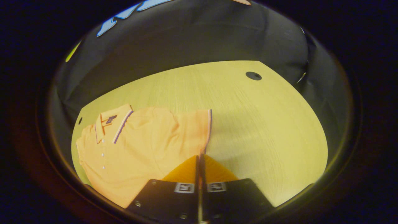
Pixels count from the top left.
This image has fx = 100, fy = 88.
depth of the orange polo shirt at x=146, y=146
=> Approx. 16.1 centimeters.
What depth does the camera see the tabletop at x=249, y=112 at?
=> Approx. 18.1 centimeters.
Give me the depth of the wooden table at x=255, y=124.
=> Approx. 16.1 centimeters.
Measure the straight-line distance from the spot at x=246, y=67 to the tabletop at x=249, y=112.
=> Approx. 23.7 centimeters.
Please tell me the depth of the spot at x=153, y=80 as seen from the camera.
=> Approx. 31.1 centimeters.
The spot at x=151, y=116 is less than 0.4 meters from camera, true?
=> Yep.
